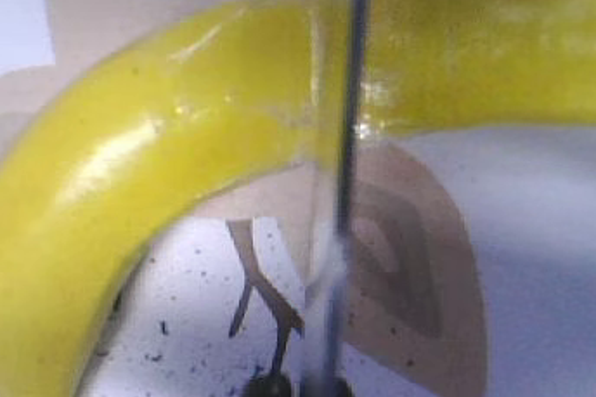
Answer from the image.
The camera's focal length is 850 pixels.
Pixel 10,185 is 2.6 centimetres above the table.
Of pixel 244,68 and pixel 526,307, pixel 526,307 is lower.
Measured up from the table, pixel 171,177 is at 2.7 centimetres.
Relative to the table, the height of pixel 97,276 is 2.2 centimetres.
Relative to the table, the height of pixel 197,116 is 3.0 centimetres.
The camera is 18.3 centimetres above the table.
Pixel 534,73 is 3.3 centimetres above the table.
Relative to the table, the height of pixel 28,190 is 2.7 centimetres.
